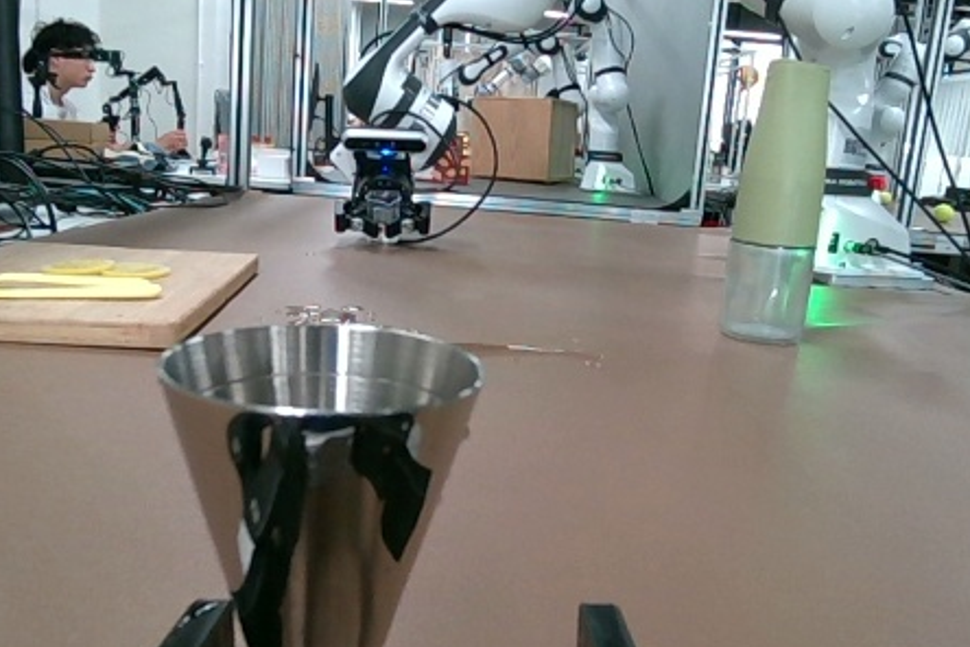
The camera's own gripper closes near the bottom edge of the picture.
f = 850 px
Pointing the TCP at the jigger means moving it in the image up.
